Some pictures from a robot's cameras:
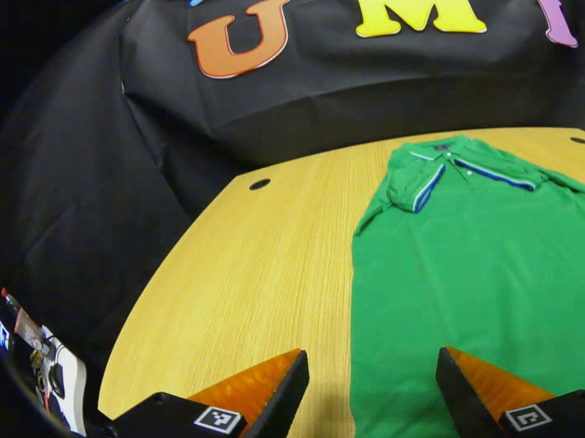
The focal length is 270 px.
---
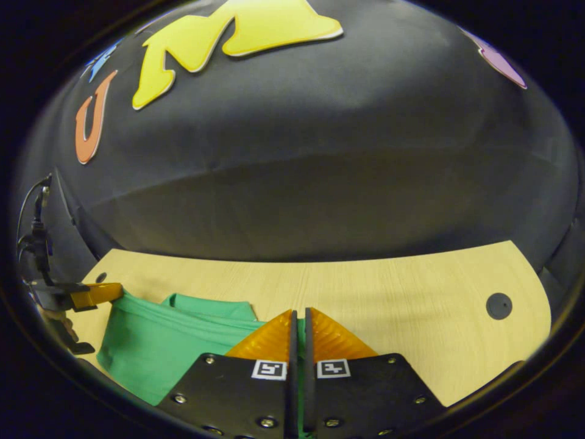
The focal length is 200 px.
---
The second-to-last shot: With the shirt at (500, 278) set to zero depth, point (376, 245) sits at 10.5 centimeters.
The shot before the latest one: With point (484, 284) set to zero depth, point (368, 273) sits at 6.8 centimeters.
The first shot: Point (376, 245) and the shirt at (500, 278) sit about 13.6 centimeters from each other.
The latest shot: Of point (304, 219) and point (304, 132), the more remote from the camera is point (304, 219).
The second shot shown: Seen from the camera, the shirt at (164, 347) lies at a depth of 15.9 centimeters.
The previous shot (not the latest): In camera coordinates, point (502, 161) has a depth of 31.9 centimeters.
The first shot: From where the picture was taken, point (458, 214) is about 26.2 centimeters away.
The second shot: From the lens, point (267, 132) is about 19.7 centimeters away.
